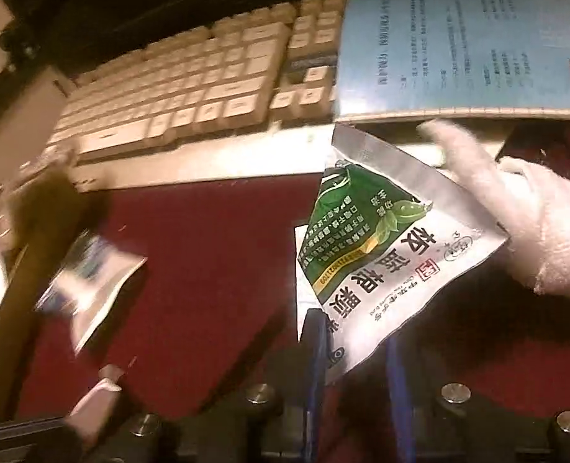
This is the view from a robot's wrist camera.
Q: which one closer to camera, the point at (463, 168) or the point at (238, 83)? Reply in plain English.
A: Going with the point at (463, 168).
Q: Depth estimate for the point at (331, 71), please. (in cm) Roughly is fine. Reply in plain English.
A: Its depth is about 22 cm.
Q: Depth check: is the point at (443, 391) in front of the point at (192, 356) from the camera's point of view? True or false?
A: true
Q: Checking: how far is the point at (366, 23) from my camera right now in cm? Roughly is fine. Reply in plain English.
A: 21 cm from the camera.
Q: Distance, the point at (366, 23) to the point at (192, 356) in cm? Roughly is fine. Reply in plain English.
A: About 21 cm.
